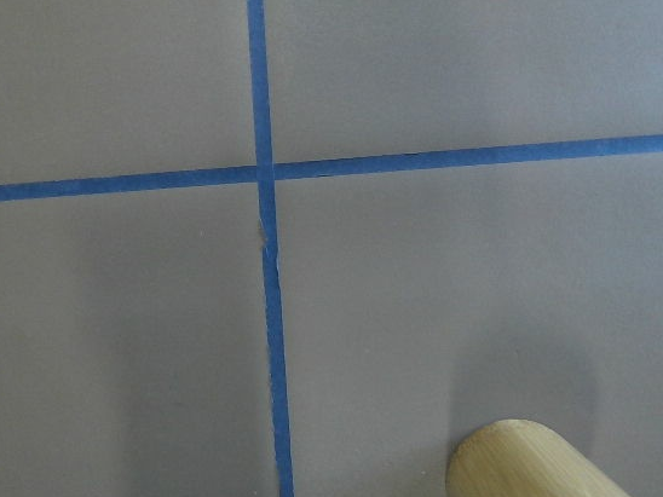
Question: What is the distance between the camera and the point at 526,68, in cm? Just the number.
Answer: 34.0

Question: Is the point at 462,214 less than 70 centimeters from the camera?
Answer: Yes.

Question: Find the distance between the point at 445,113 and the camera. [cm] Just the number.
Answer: 34.0

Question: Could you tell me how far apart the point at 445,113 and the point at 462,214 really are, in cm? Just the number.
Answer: 6.2

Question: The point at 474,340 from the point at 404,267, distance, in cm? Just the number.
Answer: 6.1

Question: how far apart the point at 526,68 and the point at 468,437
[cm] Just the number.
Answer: 22.5

